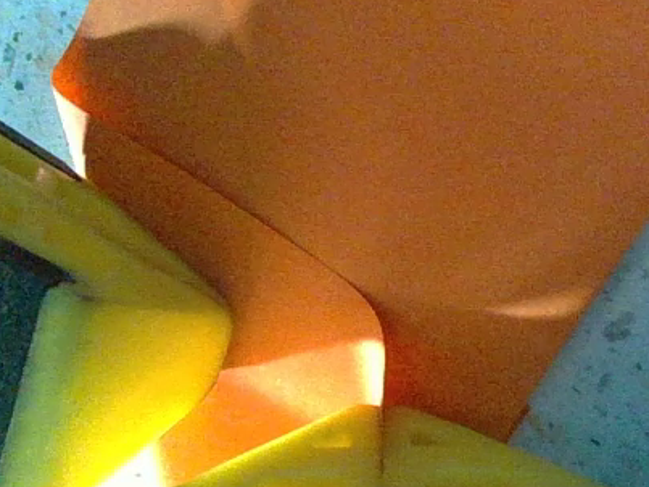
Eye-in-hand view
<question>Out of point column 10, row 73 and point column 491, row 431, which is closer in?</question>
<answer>Point column 491, row 431</answer>
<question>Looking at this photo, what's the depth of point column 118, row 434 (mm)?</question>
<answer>85 millimeters</answer>
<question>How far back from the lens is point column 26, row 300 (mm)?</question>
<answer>67 millimeters</answer>
